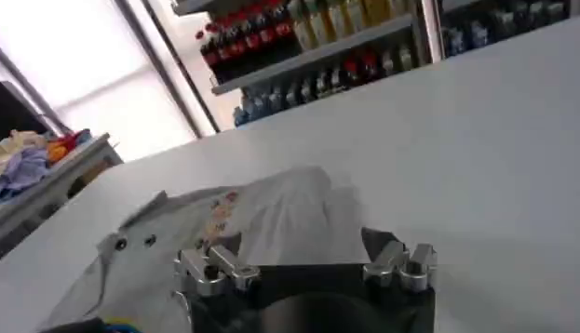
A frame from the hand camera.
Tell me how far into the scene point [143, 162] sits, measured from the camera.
694 millimetres
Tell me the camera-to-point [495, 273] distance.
188 millimetres
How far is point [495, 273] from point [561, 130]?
164 millimetres
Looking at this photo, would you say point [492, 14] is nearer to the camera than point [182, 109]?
yep
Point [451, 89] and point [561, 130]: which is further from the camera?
point [451, 89]
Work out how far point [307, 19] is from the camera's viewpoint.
1210 millimetres
